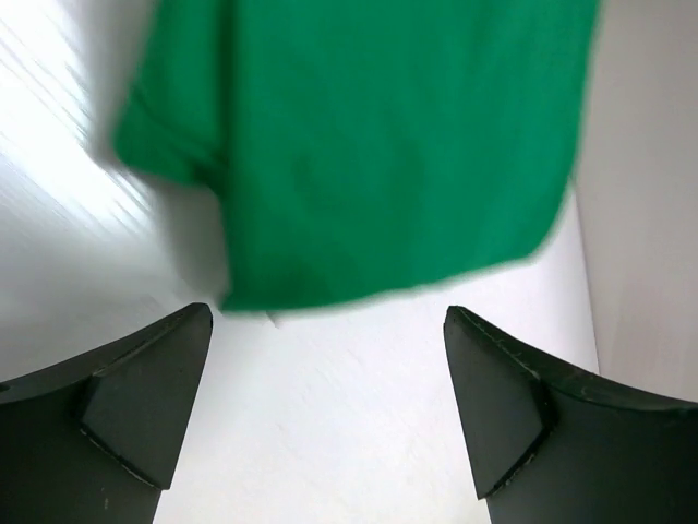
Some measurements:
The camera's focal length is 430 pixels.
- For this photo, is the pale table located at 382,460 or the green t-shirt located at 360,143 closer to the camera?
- the green t-shirt
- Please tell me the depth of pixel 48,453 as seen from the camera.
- 6.9 cm
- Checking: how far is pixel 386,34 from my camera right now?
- 18.6 cm
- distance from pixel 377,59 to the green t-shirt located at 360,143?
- 3.7 cm
